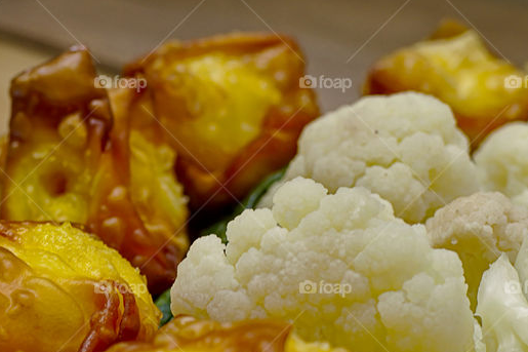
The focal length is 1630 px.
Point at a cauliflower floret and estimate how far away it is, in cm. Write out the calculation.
Position in the image: (338, 279)
Endpoints: (197, 240), (474, 320)
Span in the image = √((474 - 197)² + (320 - 240)²) = 288 px
Physical span ≈ 4.0 cm
Depth = focal length × physical span / span in the image = 1630 × 4.0 / 288 = 22.6 cm
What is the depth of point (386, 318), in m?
0.224
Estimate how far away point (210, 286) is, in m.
0.234
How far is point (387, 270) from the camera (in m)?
0.227
